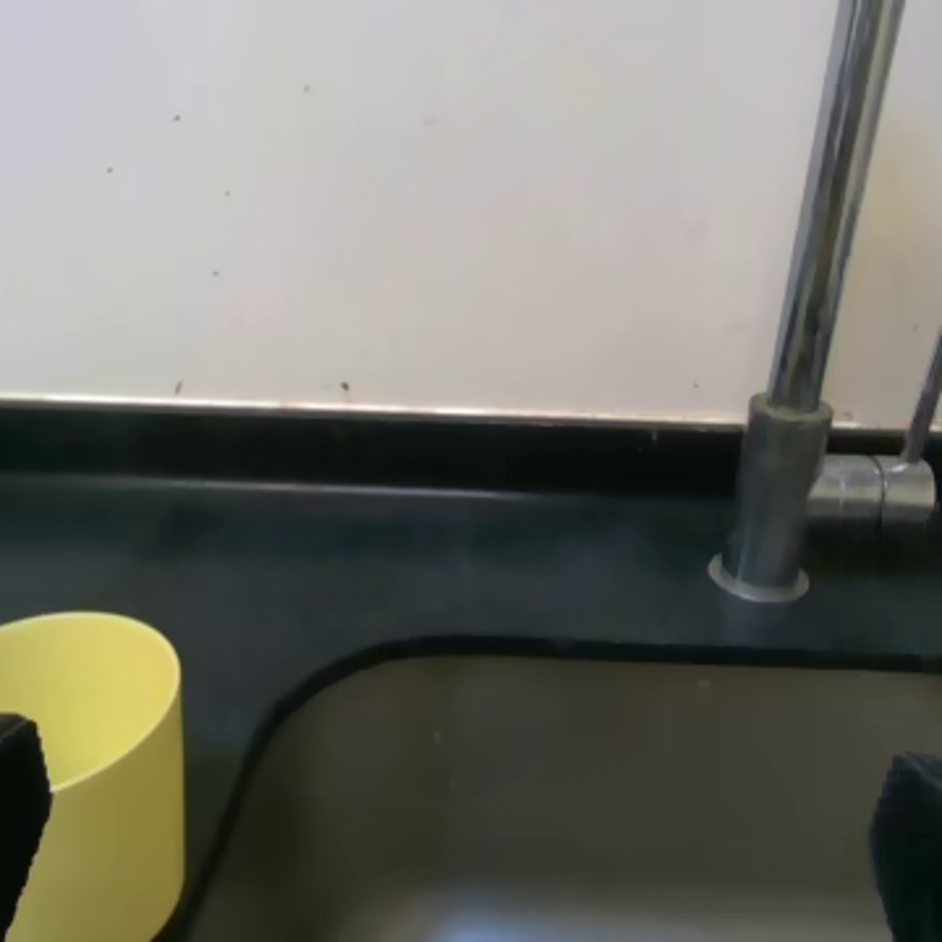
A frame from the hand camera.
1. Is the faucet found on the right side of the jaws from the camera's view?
Yes
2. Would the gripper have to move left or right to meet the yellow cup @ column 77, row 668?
Left, no doubt.
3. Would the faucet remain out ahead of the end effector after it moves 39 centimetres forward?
No
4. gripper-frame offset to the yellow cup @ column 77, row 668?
Move 12.1 centimetres left, 10.1 centimetres down and 13.4 centimetres forward.
